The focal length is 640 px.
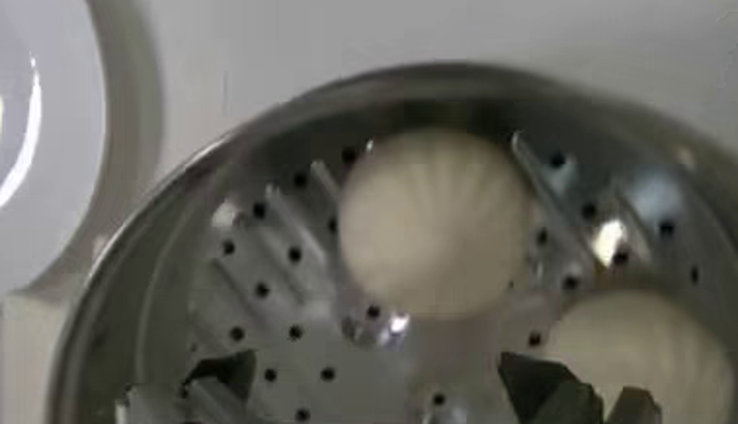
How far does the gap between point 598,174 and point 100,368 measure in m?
0.22

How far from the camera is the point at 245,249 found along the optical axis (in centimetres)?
28.7

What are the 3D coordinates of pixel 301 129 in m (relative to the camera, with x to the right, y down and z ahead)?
(-0.029, -0.034, 0.268)

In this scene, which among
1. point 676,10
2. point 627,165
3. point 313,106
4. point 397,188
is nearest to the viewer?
point 313,106

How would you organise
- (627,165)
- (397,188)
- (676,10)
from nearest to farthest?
(397,188) < (627,165) < (676,10)

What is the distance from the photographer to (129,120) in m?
0.42

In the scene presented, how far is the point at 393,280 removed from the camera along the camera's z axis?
241 mm

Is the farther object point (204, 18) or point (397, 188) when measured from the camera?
point (204, 18)

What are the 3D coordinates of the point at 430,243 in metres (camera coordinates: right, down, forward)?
(0.022, 0.011, 0.232)

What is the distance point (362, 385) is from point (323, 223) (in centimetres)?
8.0

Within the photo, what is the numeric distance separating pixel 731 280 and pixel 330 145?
17.8cm

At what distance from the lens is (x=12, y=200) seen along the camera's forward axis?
432mm

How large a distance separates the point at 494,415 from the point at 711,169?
154 millimetres

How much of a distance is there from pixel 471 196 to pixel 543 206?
5.6cm

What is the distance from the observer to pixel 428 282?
0.780 feet

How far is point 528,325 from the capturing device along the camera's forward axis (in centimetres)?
28.7

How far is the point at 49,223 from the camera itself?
42.4 centimetres

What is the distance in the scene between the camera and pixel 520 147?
0.27 m

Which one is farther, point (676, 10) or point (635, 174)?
point (676, 10)

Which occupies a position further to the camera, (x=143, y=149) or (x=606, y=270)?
(x=143, y=149)

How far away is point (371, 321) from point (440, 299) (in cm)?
5.8

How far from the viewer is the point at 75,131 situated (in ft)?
1.34

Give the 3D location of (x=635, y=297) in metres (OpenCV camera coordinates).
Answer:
(0.108, 0.035, 0.263)
